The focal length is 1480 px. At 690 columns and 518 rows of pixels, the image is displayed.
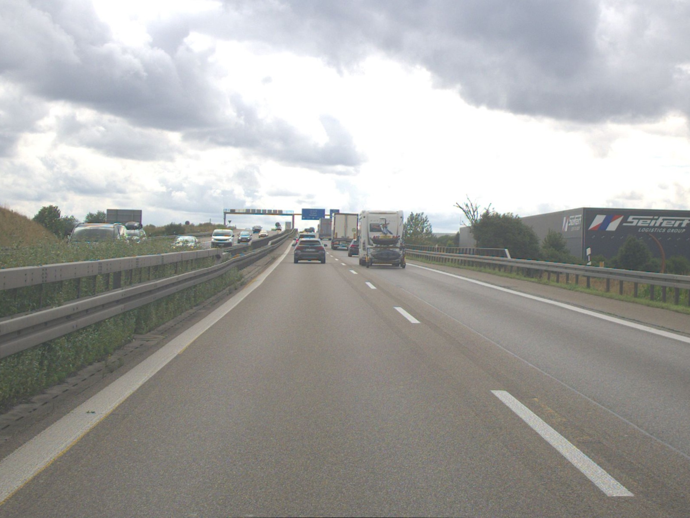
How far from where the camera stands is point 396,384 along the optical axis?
50.9 ft

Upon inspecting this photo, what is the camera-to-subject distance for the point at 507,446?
10759 mm

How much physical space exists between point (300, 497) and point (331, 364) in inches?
357

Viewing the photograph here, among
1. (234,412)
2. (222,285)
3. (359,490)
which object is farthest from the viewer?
(222,285)

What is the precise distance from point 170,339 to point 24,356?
865 centimetres

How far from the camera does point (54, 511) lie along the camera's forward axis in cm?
819

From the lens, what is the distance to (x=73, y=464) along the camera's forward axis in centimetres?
997

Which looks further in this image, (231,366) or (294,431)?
(231,366)

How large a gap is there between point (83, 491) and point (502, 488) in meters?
2.55

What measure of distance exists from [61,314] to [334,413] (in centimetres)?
331

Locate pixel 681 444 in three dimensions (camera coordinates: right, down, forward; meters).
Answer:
(2.47, 1.35, 10.86)

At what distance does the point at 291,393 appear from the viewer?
14.5 meters

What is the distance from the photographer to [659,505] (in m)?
8.51

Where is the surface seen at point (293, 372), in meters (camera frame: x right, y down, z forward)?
(-0.58, 1.27, 16.72)

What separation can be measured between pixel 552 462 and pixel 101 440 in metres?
3.39

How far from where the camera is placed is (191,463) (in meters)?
9.96

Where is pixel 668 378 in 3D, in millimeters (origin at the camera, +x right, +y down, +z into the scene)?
(3616, 1323, 16557)

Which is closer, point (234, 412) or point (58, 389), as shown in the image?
point (234, 412)

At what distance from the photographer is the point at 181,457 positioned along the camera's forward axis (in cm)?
1025

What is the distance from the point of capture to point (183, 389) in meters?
14.8

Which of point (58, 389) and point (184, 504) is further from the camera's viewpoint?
point (58, 389)

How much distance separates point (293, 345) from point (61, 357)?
6369 mm

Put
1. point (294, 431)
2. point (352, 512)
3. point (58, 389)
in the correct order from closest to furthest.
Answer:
point (352, 512) < point (294, 431) < point (58, 389)
